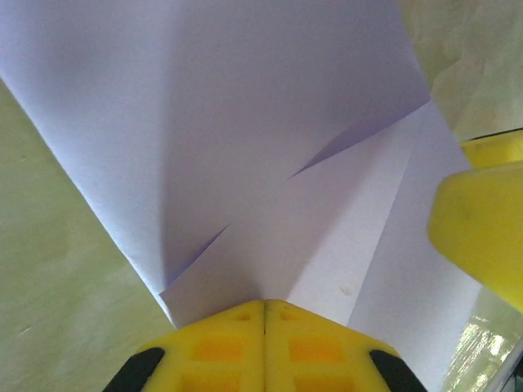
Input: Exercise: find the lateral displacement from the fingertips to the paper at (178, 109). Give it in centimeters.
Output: 1.9 centimeters to the left
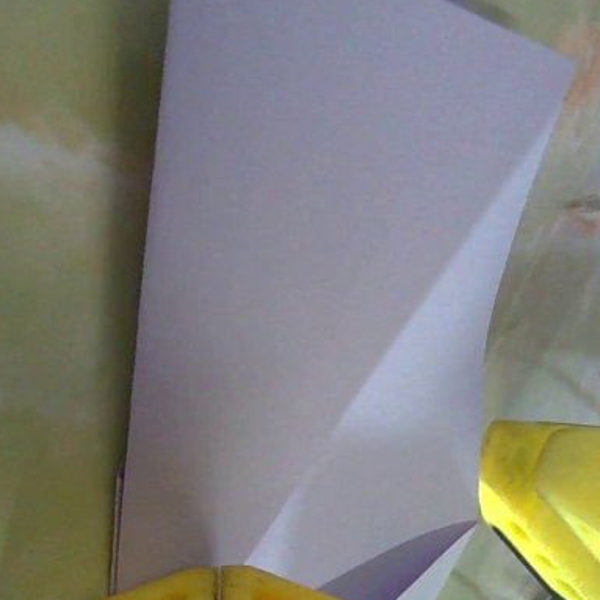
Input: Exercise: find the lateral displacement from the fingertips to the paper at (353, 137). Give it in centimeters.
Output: 1.9 centimeters to the right
